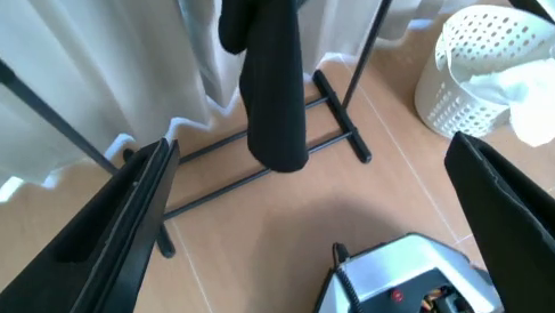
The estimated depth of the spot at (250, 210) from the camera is 1.29 m.
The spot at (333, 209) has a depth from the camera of 1.30 m.
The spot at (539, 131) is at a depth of 1.12 m.
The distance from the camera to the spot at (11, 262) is 1.22 m.
